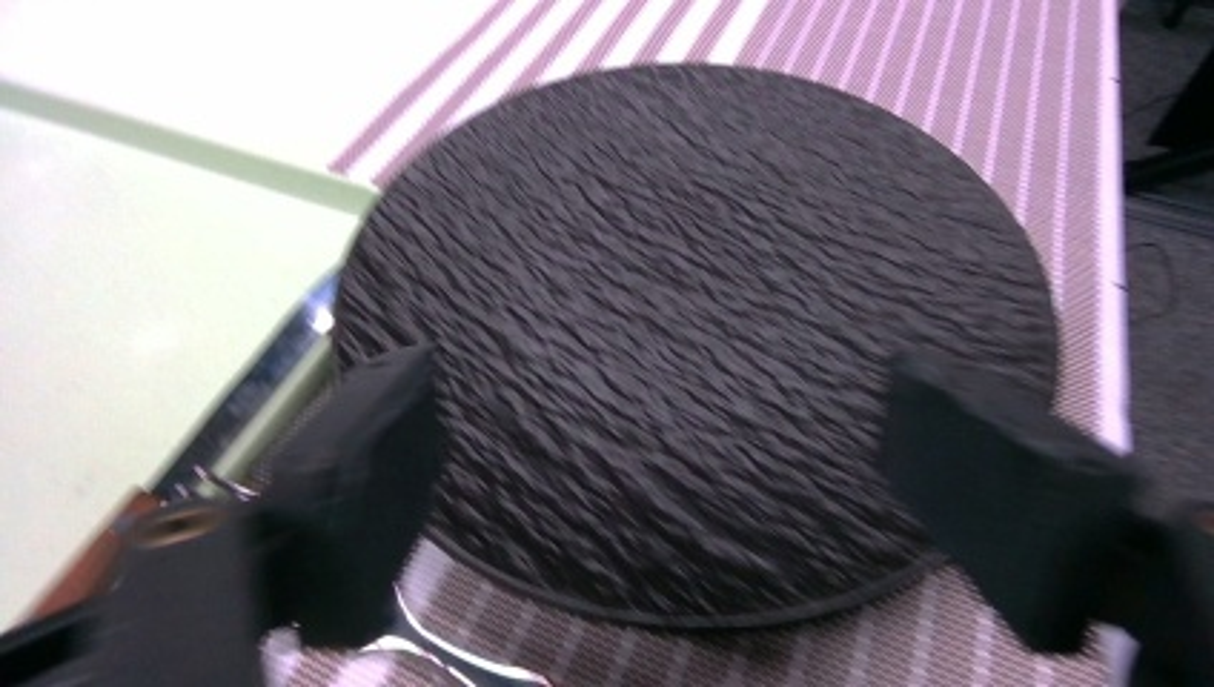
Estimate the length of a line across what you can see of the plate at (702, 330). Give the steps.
True size ≈ 19.4 cm
Edges: (339, 346), (1057, 346)
Size in pixels = 1057 - 339 = 718 px
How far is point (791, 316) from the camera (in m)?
0.189
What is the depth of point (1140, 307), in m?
0.969
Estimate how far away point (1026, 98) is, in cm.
26.1
